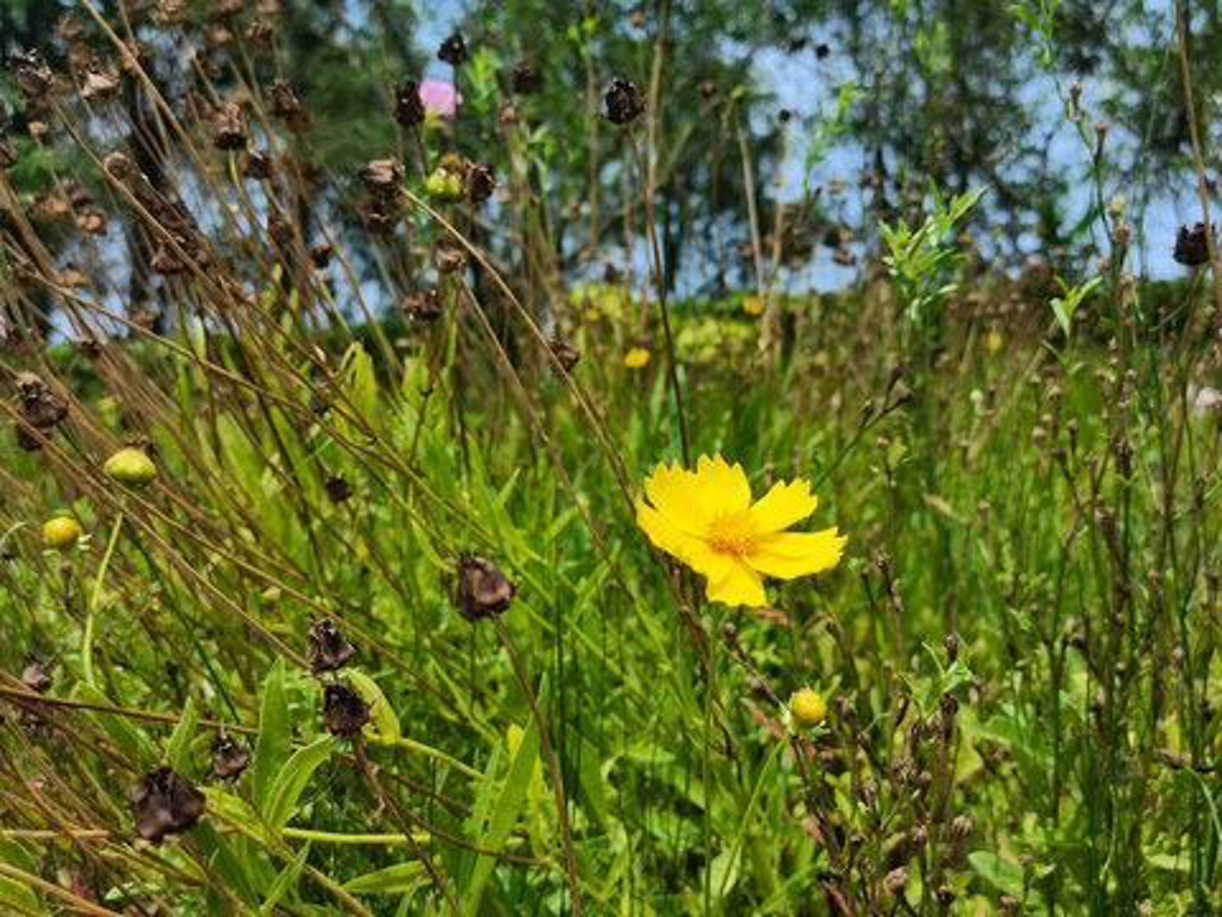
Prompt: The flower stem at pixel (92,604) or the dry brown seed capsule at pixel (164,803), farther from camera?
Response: It's the flower stem.

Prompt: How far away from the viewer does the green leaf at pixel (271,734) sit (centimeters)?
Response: Maybe 31.6 centimeters.

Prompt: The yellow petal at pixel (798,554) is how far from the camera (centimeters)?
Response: The depth is 34.6 centimeters.

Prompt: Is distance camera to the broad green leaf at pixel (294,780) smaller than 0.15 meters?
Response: No

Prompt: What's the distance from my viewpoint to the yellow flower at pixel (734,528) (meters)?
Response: Looks like 0.346 meters.

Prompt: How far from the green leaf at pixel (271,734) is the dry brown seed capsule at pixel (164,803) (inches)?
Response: Close to 1.9 inches.

